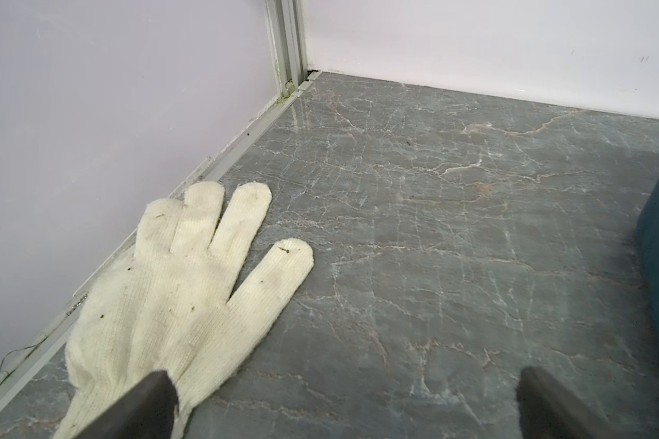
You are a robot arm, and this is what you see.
If the camera image were mistakenly flipped horizontally, would the white knit glove appear to the left or right of the gripper? Answer: right
Would tapping the white knit glove from the right move it closer to the middle of the image? Answer: no
